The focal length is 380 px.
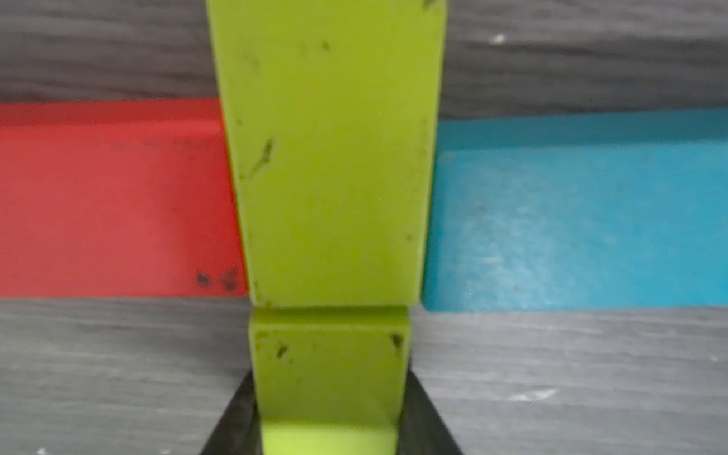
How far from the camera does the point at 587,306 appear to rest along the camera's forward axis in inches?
2.84

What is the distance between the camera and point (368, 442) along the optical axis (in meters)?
0.085

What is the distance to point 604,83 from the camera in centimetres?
6.5

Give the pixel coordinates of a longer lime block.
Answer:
(328, 93)

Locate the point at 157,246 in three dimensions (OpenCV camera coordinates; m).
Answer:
(-0.034, 0.003, 0.059)

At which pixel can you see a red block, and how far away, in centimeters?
[37,202], 5.4 centimeters

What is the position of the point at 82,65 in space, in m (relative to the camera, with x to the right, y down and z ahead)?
(-0.047, -0.025, 0.056)

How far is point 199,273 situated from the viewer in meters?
0.062

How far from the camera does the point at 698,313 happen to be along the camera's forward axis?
93mm

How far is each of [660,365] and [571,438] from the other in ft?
0.096

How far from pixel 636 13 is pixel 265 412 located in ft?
0.303

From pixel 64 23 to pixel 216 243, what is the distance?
0.041 meters

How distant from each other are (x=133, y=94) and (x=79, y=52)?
0.033 feet

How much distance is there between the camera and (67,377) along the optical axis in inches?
3.60

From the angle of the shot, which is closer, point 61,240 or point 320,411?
point 61,240

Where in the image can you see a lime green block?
(328,370)

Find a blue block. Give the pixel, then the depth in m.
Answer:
[619,213], 0.063 m

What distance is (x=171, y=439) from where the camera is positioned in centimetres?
10.6

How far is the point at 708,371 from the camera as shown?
103 millimetres

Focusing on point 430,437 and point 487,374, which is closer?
point 430,437

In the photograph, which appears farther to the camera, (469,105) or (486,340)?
(486,340)
